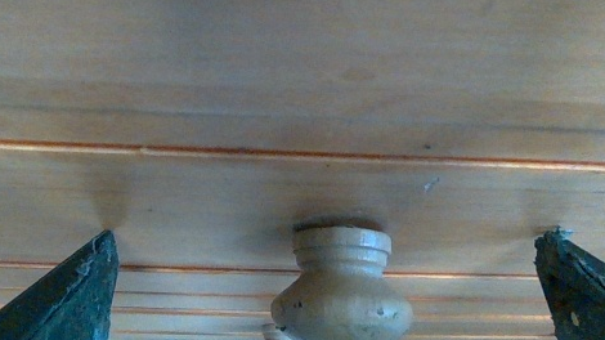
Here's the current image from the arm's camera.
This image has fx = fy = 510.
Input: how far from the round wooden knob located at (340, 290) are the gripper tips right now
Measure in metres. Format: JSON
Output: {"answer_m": 0.016}
